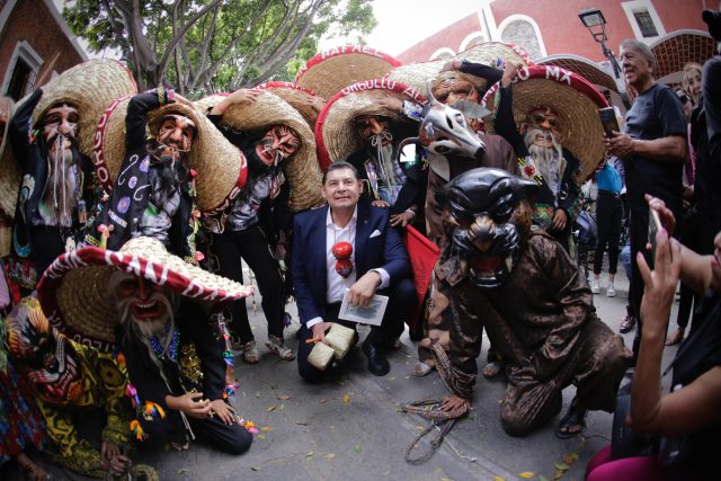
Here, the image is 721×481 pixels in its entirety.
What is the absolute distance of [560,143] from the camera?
3.33 metres

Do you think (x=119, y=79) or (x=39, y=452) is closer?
(x=39, y=452)

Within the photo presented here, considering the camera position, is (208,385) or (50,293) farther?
(208,385)

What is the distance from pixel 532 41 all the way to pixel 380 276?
1109 cm

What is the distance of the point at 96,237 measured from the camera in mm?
2797

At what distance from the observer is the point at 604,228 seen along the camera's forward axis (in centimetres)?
571

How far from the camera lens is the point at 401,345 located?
3797mm

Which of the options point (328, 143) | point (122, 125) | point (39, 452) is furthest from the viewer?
point (328, 143)

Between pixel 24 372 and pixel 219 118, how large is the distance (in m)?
2.16

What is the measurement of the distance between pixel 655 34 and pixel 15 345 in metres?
10.9

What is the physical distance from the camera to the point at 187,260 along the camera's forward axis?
3.05 m

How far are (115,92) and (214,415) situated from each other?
230 centimetres

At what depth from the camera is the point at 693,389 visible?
52.0 inches

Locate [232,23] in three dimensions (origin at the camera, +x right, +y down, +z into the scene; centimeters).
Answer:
(-255, -433, 952)

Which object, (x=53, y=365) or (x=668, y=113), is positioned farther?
(x=668, y=113)

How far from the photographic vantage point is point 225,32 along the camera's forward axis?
10047mm

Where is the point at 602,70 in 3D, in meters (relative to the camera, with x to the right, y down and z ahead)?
(4.32, -3.04, 8.55)

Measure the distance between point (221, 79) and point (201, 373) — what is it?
33.1 feet

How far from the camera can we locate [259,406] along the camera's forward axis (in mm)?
3156

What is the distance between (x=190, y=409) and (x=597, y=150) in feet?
9.78

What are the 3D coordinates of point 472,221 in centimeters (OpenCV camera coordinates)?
(54, -9, 229)

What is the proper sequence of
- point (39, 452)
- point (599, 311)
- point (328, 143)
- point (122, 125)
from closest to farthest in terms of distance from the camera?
point (39, 452) → point (122, 125) → point (328, 143) → point (599, 311)

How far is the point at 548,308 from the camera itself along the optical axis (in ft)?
8.06
